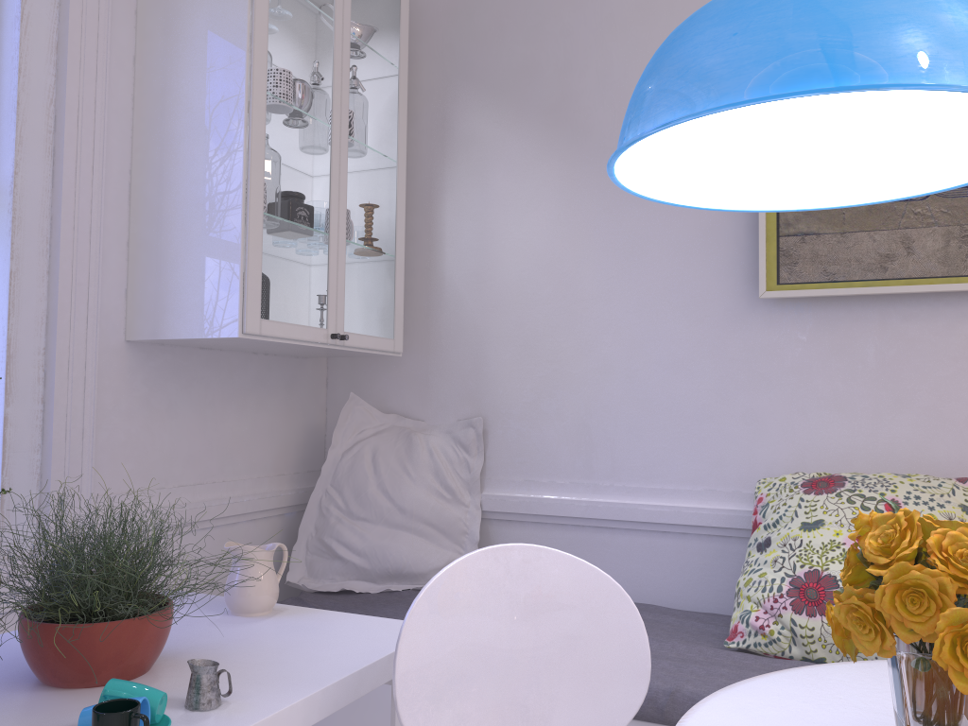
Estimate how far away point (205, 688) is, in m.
1.236
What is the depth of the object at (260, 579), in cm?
183.1
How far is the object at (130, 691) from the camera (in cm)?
114.1
